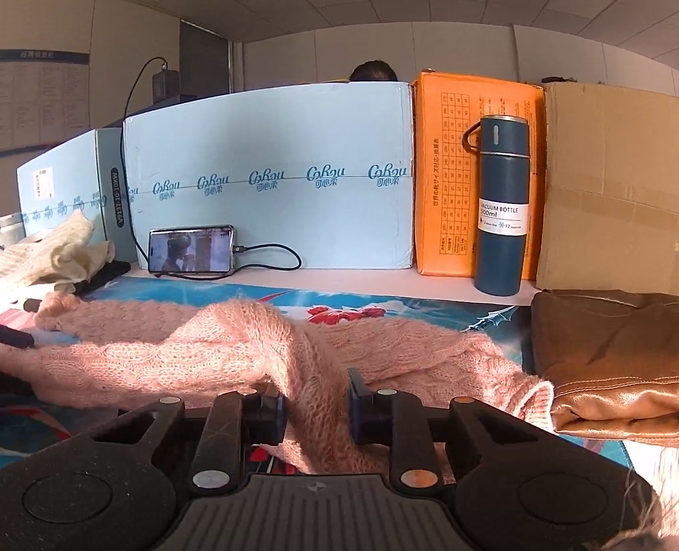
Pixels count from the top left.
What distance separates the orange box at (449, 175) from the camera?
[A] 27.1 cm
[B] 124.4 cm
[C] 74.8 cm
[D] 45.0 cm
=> D
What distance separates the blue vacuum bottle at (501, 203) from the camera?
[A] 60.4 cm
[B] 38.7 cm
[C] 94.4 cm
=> B
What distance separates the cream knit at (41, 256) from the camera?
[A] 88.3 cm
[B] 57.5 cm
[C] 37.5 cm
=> C
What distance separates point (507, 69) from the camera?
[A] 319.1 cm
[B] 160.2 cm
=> A
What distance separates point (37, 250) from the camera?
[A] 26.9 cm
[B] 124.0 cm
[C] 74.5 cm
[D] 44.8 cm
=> D
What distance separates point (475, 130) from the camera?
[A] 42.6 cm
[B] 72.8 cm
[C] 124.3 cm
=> A
